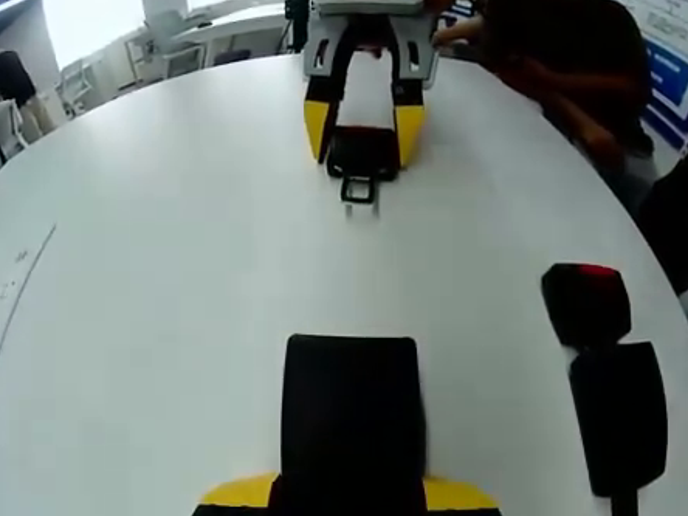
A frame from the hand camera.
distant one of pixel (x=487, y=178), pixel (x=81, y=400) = pixel (x=487, y=178)
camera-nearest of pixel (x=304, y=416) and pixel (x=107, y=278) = pixel (x=304, y=416)
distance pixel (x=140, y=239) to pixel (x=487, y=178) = 10.5 in
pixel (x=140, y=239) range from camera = 8.1 in
